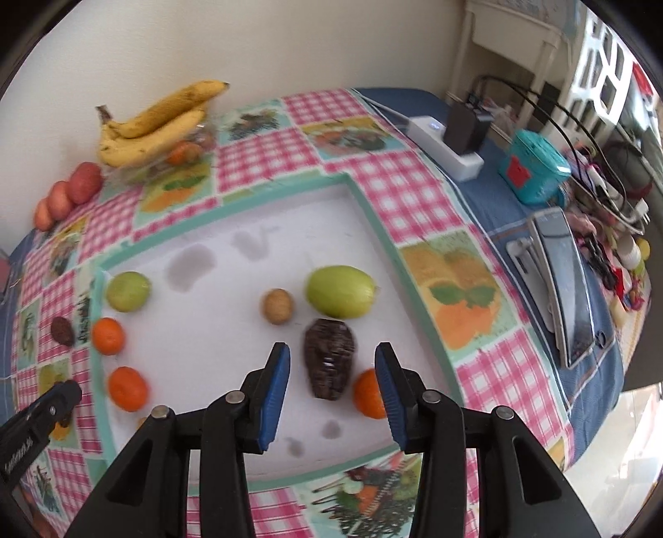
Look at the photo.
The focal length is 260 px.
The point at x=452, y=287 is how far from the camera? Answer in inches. ~8.2 inches
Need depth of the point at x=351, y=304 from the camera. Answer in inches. ~6.6 inches
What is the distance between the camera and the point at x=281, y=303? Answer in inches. ~7.0 inches
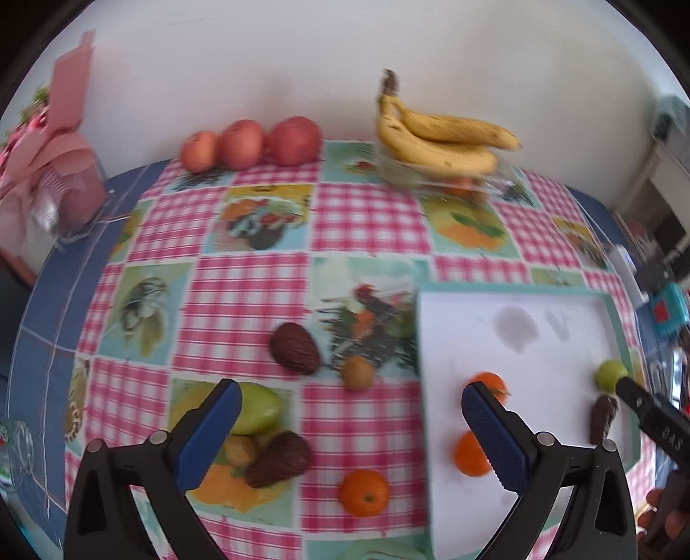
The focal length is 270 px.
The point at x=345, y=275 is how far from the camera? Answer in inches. ~9.5 inches
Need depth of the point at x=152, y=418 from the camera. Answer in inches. ~6.6 inches
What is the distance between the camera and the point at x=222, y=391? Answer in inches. ~3.6 inches
